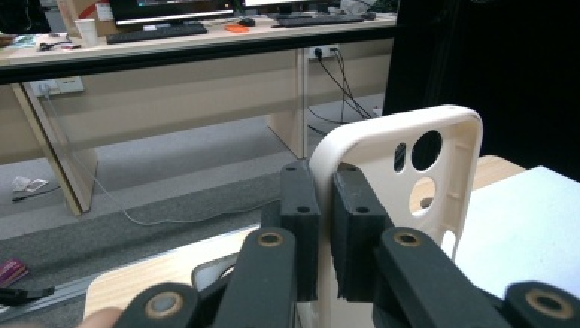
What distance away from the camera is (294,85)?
173.6cm

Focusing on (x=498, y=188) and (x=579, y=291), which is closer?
(x=579, y=291)

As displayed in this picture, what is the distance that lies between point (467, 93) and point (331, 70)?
2.194ft

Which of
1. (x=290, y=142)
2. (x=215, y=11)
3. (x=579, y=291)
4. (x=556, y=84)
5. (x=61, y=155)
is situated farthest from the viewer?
(x=290, y=142)

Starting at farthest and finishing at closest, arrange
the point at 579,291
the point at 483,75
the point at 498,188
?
the point at 483,75 > the point at 498,188 > the point at 579,291

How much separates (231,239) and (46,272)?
4.071ft

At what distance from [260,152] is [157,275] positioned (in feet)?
5.377

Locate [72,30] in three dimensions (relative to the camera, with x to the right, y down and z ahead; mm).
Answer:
(-1041, -638, 1544)

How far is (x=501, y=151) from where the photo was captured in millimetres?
1262

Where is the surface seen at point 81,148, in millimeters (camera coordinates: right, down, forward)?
(-962, -72, 1486)

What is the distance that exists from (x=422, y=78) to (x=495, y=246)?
1.181 meters

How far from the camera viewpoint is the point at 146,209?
1.628 metres

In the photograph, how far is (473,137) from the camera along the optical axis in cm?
18.2

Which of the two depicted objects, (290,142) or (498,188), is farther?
(290,142)

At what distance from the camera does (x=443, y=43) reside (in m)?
1.341

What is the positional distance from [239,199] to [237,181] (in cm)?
16.8

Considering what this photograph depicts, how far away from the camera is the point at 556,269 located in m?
0.414

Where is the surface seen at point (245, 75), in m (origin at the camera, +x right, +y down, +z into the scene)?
(-0.222, -0.439, 1.608)

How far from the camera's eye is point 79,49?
1.267m

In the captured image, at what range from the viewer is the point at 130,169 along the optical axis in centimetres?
197.0

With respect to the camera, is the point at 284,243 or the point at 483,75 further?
the point at 483,75

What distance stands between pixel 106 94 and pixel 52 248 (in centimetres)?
71.6

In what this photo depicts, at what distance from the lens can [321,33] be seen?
1156 millimetres
